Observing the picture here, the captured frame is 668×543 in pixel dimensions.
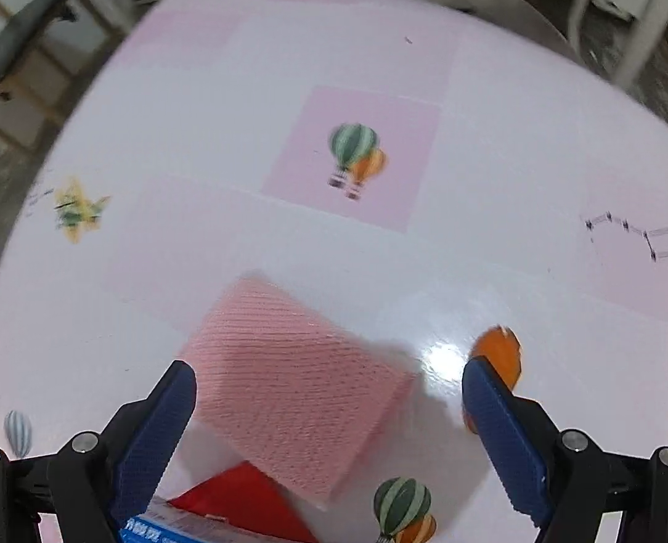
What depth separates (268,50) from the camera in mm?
276

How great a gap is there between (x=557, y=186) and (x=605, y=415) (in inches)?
5.71

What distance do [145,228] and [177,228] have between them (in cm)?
2.8

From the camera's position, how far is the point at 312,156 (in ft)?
0.786

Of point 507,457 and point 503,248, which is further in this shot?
point 503,248

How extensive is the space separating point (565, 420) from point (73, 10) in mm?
1328

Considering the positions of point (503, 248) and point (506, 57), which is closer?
point (503, 248)

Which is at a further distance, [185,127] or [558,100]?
[185,127]

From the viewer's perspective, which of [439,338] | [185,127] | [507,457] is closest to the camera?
[507,457]

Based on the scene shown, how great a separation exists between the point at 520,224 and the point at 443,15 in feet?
0.665

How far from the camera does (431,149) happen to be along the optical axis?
229 mm

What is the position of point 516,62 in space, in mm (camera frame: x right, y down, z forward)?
(144, -163, 239)

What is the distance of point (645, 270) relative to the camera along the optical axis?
0.184 meters

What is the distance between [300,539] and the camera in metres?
0.175

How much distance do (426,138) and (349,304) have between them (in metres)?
0.119

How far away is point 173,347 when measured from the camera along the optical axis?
0.718ft

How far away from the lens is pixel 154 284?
23.2 cm

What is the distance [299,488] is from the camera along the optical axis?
0.156 meters

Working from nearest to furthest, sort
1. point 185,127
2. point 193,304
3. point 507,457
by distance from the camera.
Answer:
point 507,457 < point 193,304 < point 185,127

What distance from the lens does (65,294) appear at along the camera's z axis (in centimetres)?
24.2

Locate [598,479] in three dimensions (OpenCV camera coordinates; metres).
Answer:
(0.055, 0.043, 0.056)

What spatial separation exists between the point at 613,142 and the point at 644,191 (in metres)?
0.042

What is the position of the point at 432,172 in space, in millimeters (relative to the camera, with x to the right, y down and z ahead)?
(61, -61, 224)
